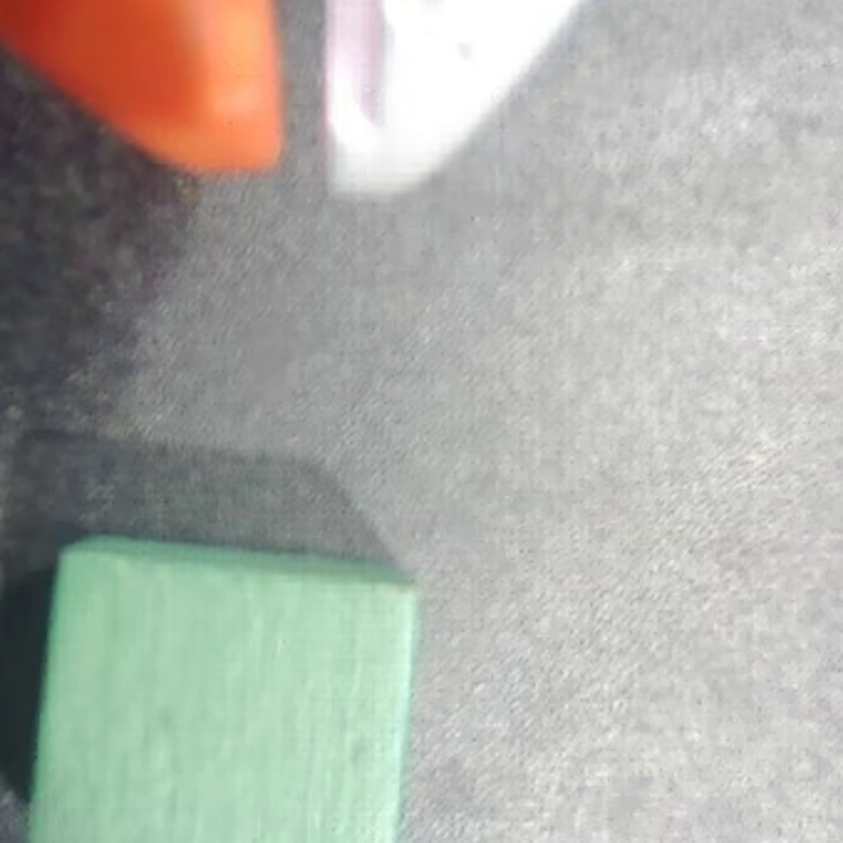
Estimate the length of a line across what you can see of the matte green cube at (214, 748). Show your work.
True span ~ 2.6 cm
Edges: (41, 733), (404, 766)
Apparent span = sqrt((404 - 41)**2 + (766 - 733)**2) = 364 px
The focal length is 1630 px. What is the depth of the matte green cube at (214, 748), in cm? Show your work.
Distance = focal length * true span / apparent span = 1630 * 2.6 / 364 = 11.6 cm
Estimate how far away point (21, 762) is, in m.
0.13
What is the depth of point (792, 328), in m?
0.13
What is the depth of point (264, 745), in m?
0.12
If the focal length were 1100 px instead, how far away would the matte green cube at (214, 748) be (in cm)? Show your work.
Distance = focal length * true span / apparent span = 1100 * 2.6 / 364 = 7.9 cm
